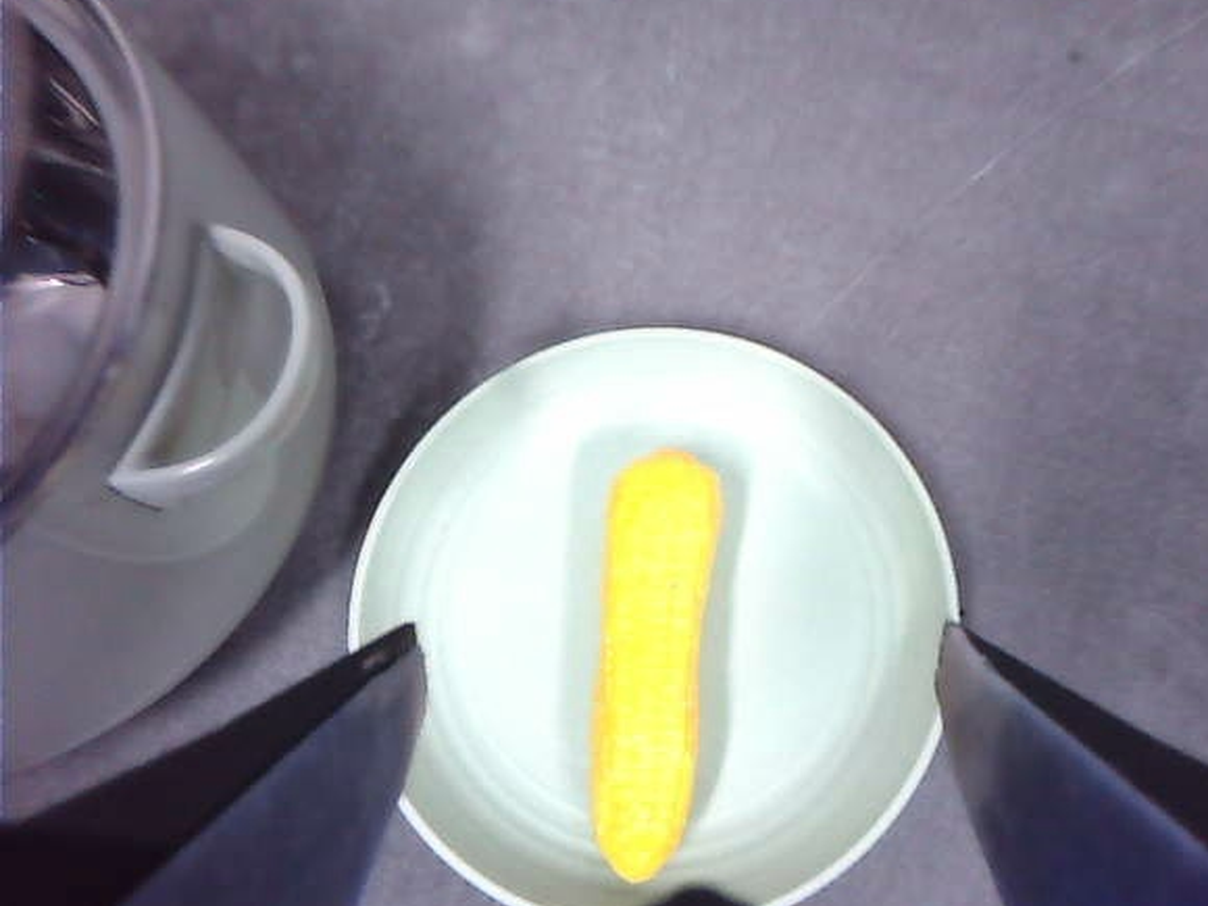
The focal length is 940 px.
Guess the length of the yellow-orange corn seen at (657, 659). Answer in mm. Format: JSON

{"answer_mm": 134}

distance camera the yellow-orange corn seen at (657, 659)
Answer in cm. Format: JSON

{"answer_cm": 29.0}

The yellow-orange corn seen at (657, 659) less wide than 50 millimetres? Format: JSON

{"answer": true}

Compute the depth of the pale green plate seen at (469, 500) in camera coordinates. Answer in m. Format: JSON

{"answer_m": 0.336}

